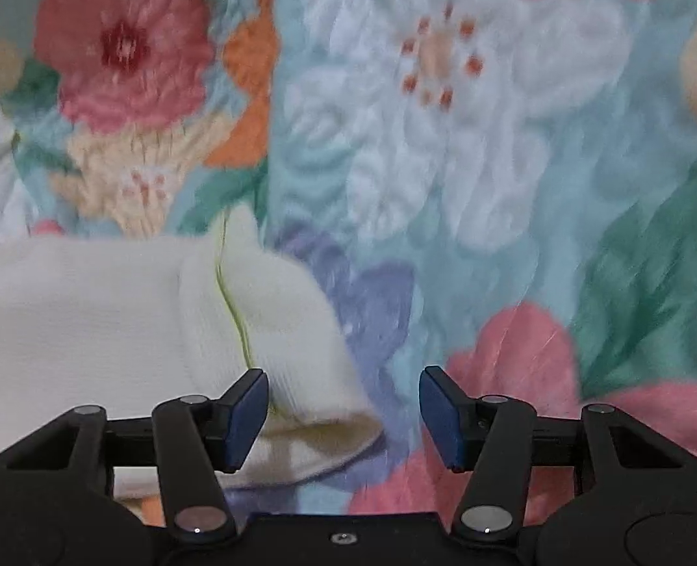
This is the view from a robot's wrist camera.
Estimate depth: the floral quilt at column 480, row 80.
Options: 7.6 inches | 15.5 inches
7.6 inches
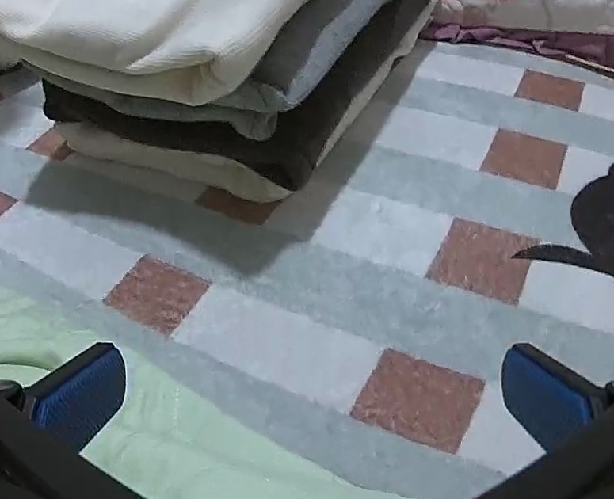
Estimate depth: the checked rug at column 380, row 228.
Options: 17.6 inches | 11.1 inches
17.6 inches
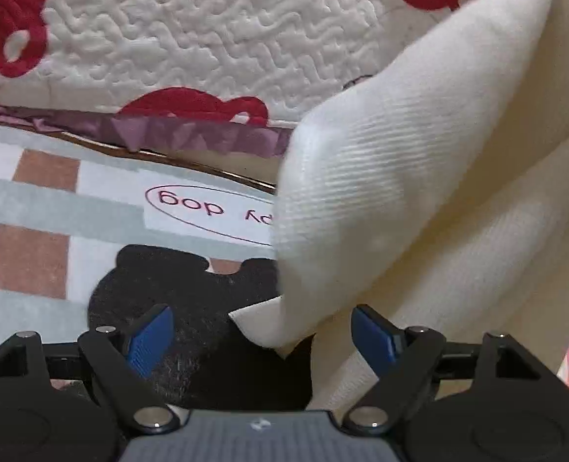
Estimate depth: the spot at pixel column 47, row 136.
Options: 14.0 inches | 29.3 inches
14.0 inches
